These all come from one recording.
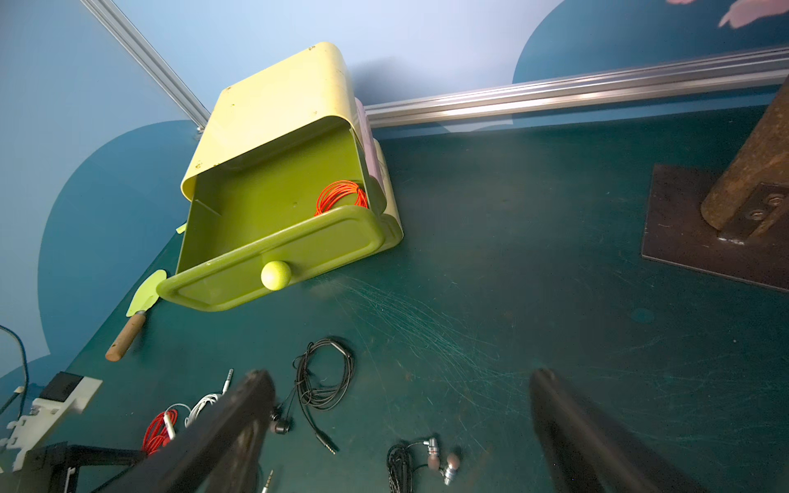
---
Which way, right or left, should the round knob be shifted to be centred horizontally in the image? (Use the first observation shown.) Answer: Right
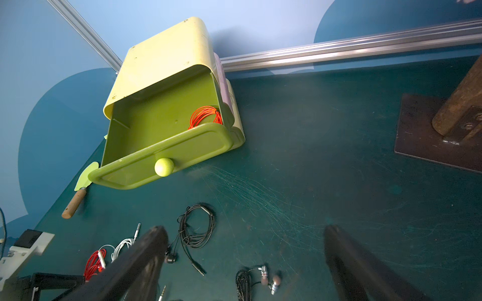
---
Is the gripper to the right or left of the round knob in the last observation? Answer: Right
